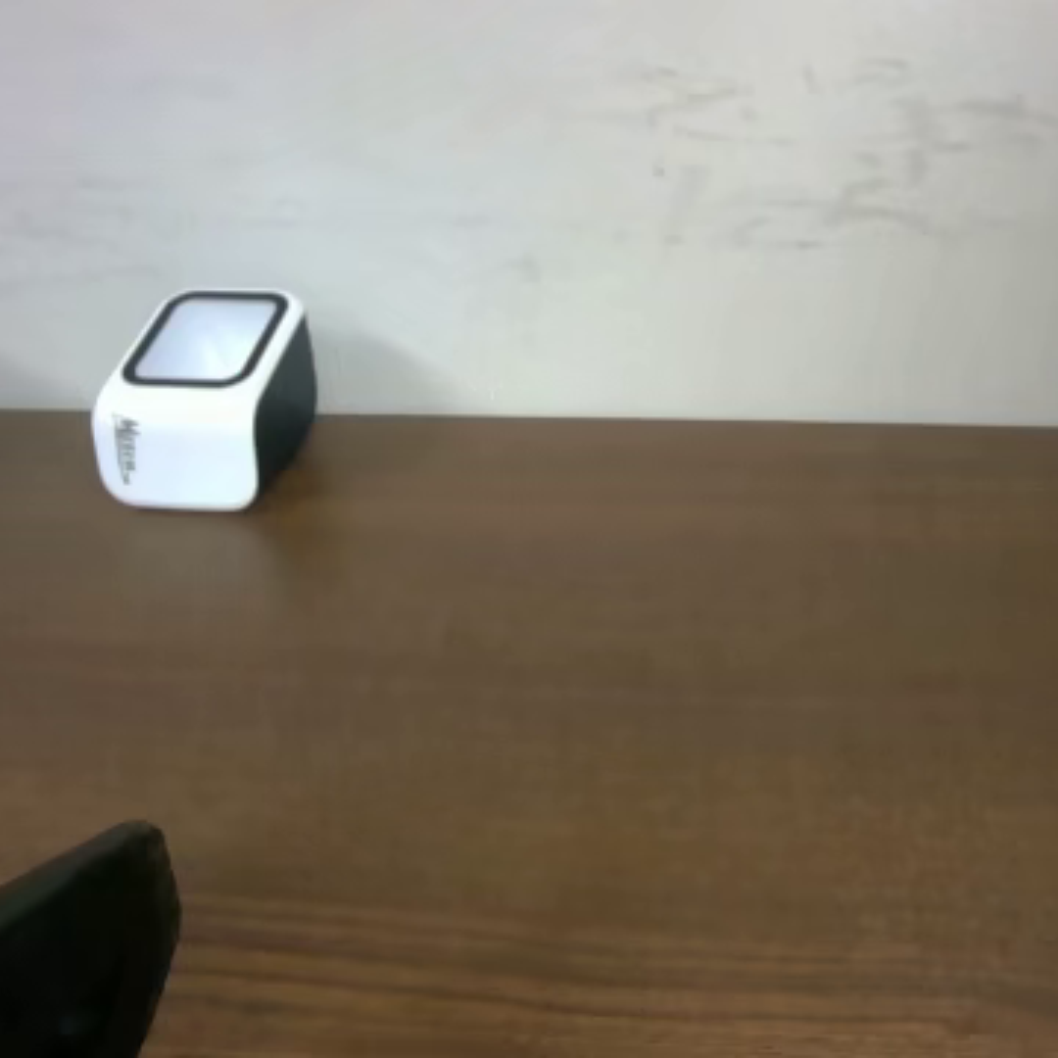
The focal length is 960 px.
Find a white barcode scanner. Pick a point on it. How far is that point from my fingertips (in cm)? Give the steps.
Where the fingertips would meet: pixel (630, 875), depth ≈ 9.5 cm
White barcode scanner: pixel (207, 398), depth ≈ 49.7 cm
Ahead = object depth − fingertip depth = 49.7 − 9.5 = 40.2 cm
Right of the fingertips ≈ -22.2 cm
Down from the fingertips ≈ -10.1 cm
Straight-line distance = √(ahead² + right² + down²) = √(40.2² + (-22.2)² + (-10.1)²) = 47.0 cm
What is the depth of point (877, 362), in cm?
61.0
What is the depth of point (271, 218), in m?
0.58
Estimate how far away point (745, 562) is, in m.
0.48
